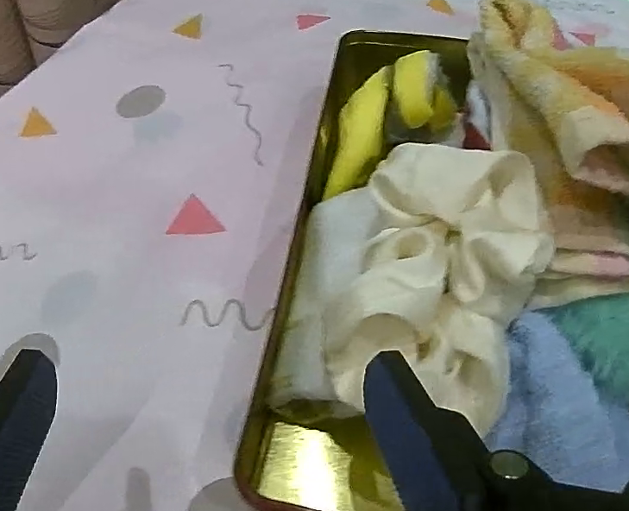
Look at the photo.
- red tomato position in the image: Not in the image
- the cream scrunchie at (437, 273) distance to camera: 146 mm
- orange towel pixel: (618, 141)
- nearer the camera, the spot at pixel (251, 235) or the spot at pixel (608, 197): The spot at pixel (608, 197)
